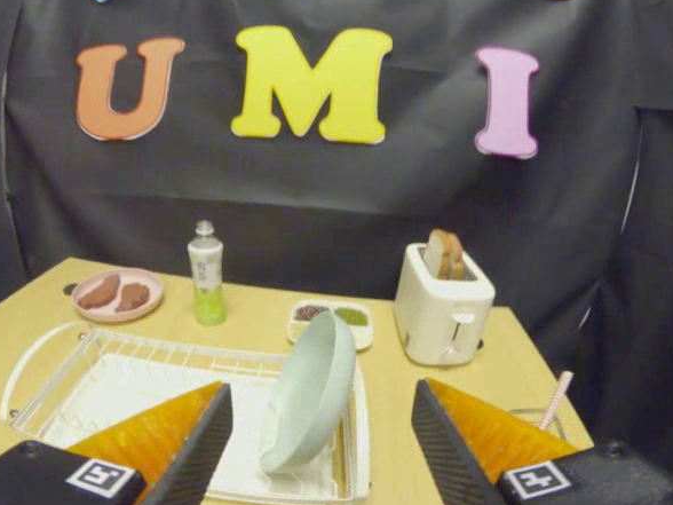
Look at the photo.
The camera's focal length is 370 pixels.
Estimate how far from the lens pixel column 183, row 15 is. Give it in centimeters.
Answer:
64.8
Give the 3D distance separating pixel column 183, row 15 and pixel column 458, row 206. Give it in centimeters.
Answer:
86.4
Depth reading at pixel column 129, row 202 (centimeters)?
Answer:
82.4
Pixel column 118, row 252 and pixel column 176, row 17: which one is nearer to the camera?
Answer:
pixel column 176, row 17
